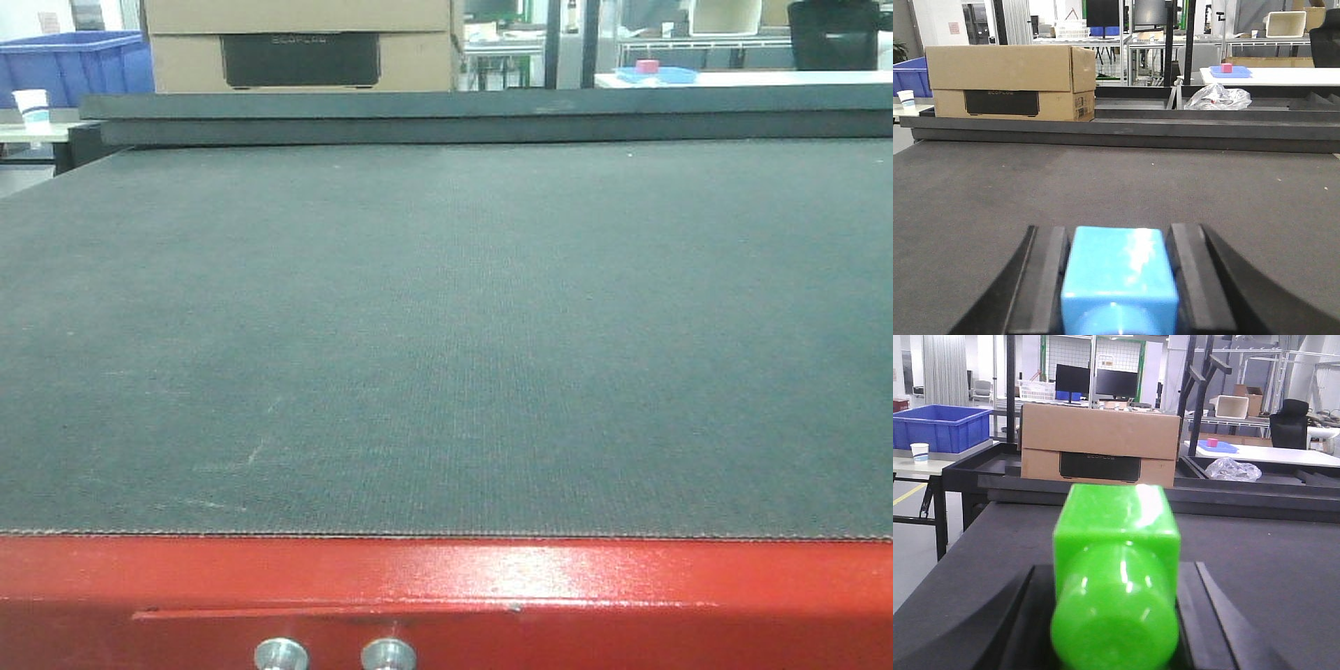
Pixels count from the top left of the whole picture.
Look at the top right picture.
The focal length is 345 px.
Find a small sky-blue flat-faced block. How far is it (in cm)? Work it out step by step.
Pixel: (1121, 268)
Edge pixels: (1063, 280), (1174, 280)
Apparent span = 1174 - 1063 = 111 px
True span ≈ 2.7 cm
Depth = focal length · true span / apparent span = 345 · 2.7 / 111 = 8.4 cm
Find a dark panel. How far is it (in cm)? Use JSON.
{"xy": [1002, 103], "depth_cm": 105.9}
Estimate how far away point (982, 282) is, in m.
0.533
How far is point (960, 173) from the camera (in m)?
0.891
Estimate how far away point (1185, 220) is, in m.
0.669
